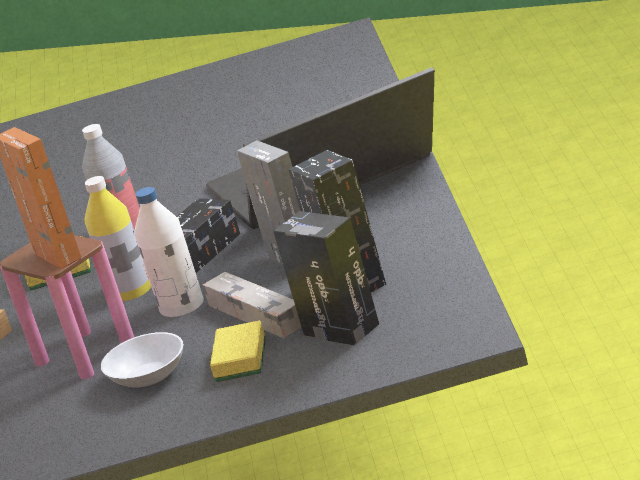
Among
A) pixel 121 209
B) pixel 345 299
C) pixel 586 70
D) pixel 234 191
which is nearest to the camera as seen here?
pixel 345 299

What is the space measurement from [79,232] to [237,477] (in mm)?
848

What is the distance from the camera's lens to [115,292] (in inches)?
119.61

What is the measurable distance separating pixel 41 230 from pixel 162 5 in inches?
144.88

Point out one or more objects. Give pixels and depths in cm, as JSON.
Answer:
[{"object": "box", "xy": [269, 190], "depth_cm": 310.9}]

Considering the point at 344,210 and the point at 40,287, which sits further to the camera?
the point at 40,287

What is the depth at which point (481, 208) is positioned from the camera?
4.953 meters

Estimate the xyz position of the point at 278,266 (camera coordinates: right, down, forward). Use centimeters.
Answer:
(-6.4, 4.1, 319.5)

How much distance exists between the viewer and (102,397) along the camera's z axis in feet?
9.720

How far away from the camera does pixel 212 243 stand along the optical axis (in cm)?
327.5

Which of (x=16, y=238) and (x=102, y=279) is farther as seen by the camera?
(x=16, y=238)

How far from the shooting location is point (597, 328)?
431.4 centimetres

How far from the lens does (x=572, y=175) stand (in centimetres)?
498.7

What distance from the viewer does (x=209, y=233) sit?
3268 millimetres

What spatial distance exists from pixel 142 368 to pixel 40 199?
11.46 inches

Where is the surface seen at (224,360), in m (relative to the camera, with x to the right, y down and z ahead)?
(-0.134, 0.169, 2.905)

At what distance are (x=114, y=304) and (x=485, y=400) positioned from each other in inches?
51.80

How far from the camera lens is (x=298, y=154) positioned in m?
3.245
